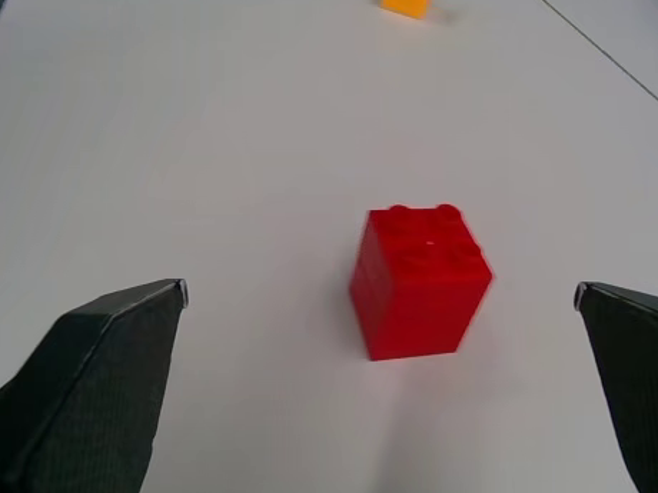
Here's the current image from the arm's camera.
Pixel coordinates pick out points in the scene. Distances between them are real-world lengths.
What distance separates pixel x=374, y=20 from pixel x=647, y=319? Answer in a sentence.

My estimate is 0.322m.

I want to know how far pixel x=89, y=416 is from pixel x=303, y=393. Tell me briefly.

0.105m or so.

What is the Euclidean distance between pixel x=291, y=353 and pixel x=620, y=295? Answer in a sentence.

The distance is about 0.107m.

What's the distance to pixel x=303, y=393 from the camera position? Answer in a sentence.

The camera is 0.165m from pixel x=303, y=393.

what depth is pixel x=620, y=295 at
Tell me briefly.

0.087m, roughly.

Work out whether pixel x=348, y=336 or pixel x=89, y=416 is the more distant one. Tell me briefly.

Pixel x=348, y=336, by depth.

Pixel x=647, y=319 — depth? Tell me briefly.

About 0.077m.

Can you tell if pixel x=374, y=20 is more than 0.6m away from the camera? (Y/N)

N

